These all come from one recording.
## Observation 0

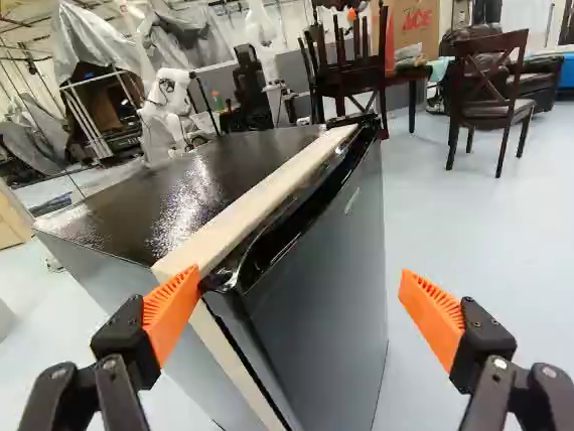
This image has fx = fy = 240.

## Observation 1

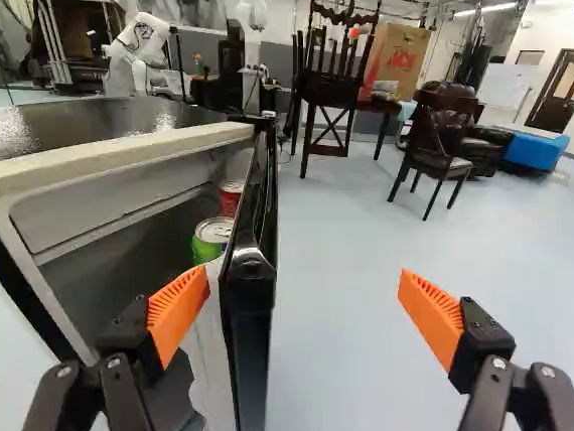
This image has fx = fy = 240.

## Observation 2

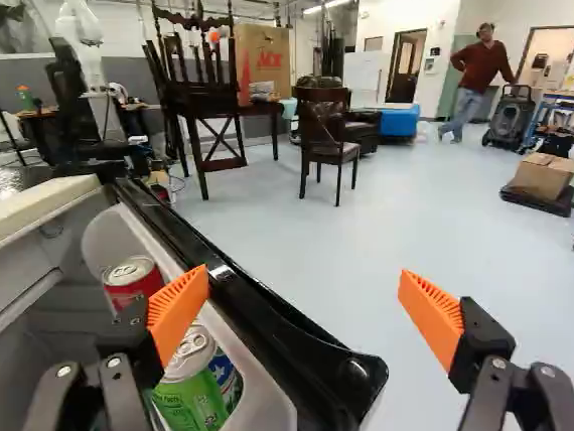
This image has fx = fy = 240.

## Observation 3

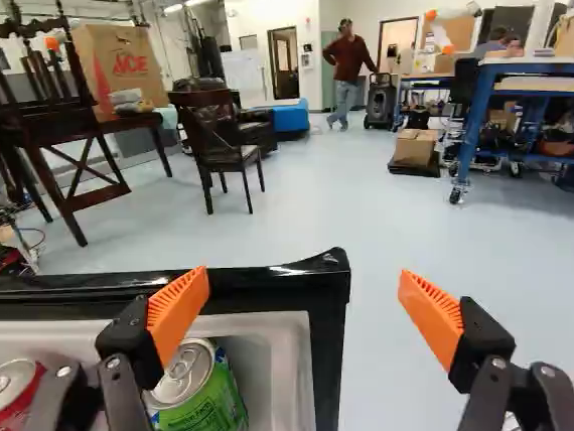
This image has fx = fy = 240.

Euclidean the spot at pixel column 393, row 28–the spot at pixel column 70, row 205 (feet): 25.6
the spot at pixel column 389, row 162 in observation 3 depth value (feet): 8.6
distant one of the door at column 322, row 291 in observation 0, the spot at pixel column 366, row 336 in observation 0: spot at pixel column 366, row 336 in observation 0
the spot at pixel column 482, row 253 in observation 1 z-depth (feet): 5.1
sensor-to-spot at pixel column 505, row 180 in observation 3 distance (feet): 7.1
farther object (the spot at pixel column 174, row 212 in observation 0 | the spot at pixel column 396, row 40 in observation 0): spot at pixel column 396, row 40 in observation 0
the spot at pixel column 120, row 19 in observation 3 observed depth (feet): 21.8
